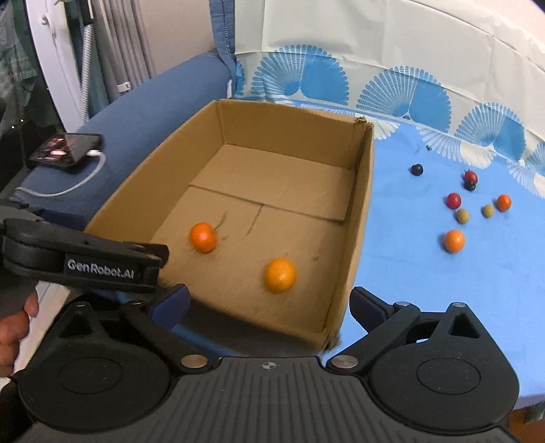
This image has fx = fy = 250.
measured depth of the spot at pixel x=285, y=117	40.8 centimeters.
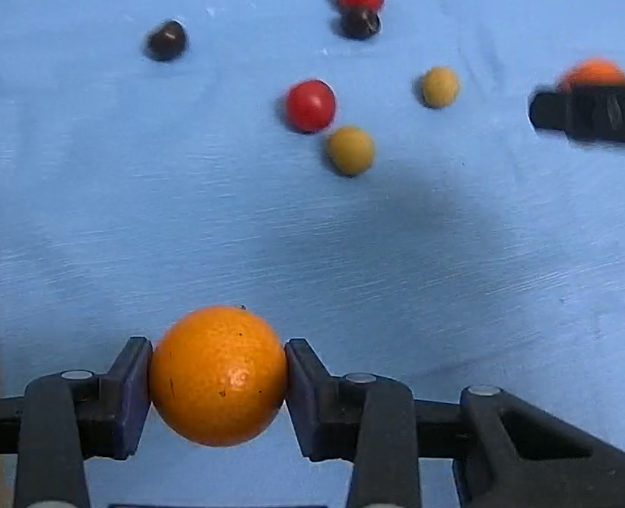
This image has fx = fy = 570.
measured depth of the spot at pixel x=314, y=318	28.9 centimeters.
